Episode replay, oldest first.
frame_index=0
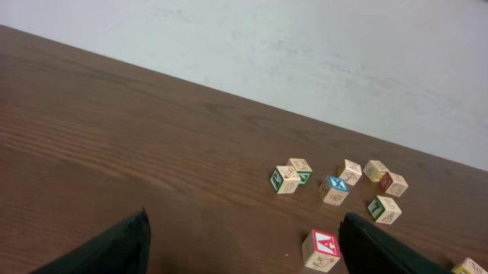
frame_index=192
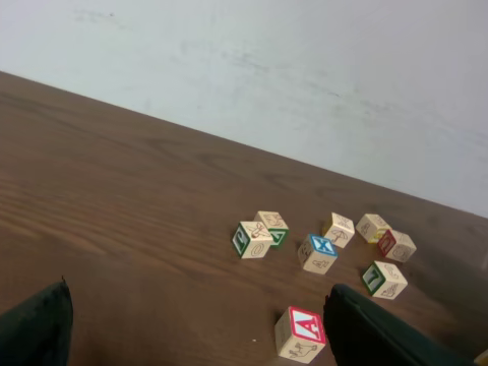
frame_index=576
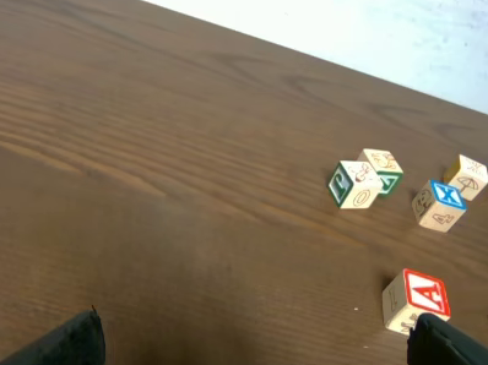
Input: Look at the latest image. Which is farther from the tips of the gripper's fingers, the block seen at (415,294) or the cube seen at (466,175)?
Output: The cube
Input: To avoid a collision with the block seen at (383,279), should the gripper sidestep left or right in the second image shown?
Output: Left
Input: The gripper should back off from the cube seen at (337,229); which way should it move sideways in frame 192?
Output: Left
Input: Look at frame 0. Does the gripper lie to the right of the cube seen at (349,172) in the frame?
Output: No
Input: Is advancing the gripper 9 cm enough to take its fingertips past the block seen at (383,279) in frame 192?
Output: No
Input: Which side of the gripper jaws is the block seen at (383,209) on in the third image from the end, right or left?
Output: Right
